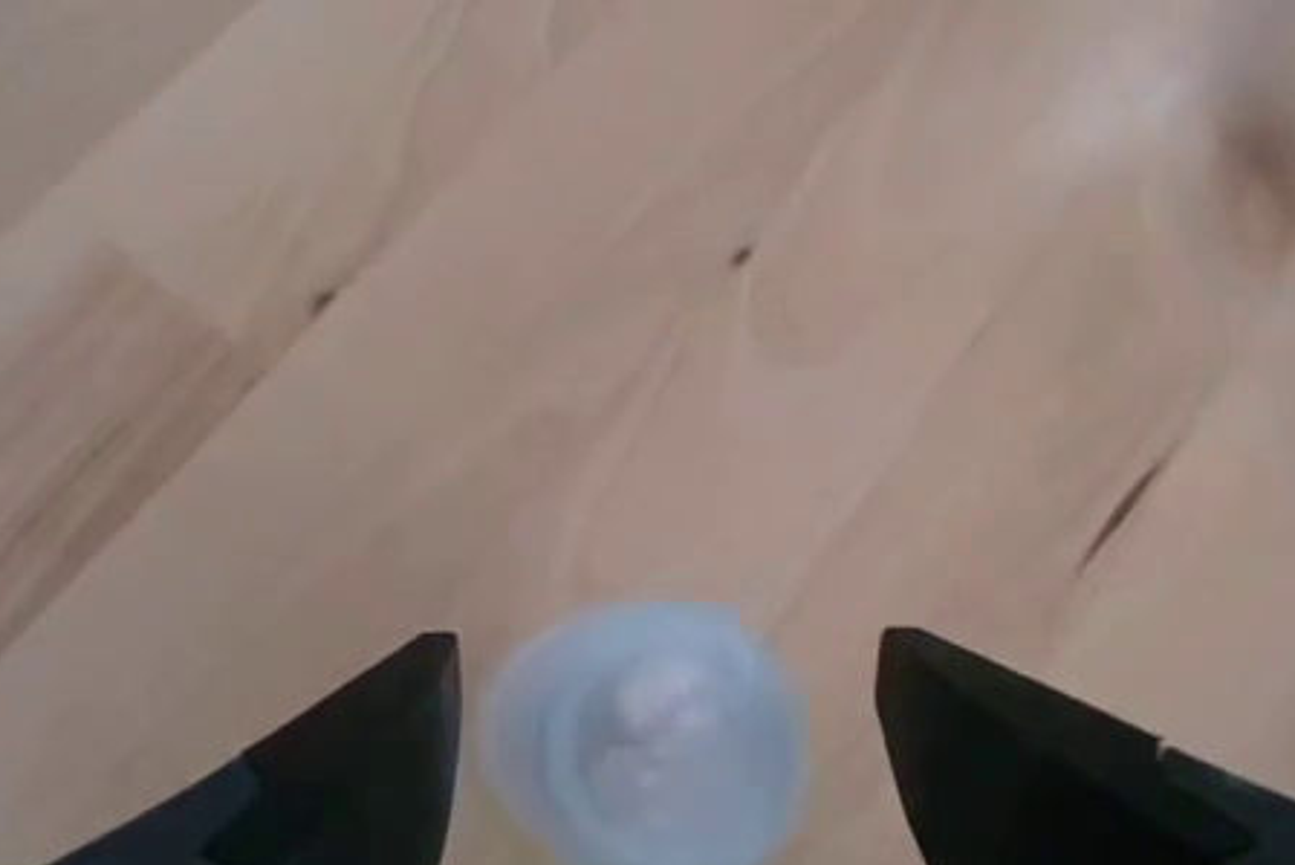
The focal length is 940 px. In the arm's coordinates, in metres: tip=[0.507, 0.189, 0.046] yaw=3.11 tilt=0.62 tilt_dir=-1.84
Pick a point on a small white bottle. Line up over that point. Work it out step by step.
Small white bottle: pixel (643, 759)
Going straight down, the gripper lands at: (616, 693)
Gap right in the image ≈ 0.004 m
Gap up in the image ≈ -0.010 m
Image right, in the arm's axes = (cos(yaw), sin(yaw)) = (cos(3.11), sin(3.11)) = (-1.000, 0.032)
Image up, in the arm's axes = (-sin(yaw), cos(yaw)) = (-0.032, -1.000)
Move = gap right × image right + gap up × image up = 0.004 × (-1.000, 0.032) + (-0.010) × (-0.032, -1.000) = (-0.004, 0.010) m
Goal = tip + move = (0.507, 0.189) + (-0.004, 0.010) = (0.503, 0.199) m
Length of the move = √((-0.004)² + 0.010²) = 0.011 m
Lined up to begin with (within 0.02 m)? 0.011 < 0.02, so yes
